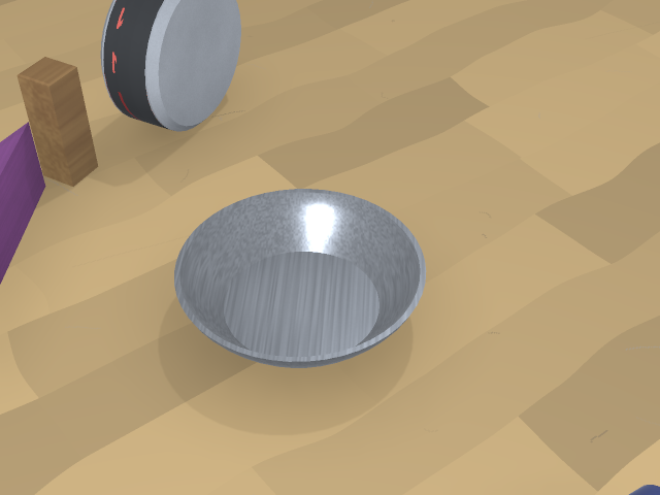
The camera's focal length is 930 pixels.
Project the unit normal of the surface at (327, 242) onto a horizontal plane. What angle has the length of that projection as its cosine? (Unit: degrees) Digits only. 43
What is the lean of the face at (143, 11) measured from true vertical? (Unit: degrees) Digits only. 51
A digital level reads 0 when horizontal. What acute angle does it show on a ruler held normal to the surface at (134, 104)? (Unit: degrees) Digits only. 17
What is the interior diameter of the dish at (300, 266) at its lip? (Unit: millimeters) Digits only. 100
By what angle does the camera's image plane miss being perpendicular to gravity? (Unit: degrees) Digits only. 48
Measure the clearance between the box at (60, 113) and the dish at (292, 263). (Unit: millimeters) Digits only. 93
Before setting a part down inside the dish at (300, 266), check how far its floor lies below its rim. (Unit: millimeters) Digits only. 22
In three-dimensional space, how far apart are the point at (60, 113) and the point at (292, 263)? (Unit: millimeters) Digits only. 133
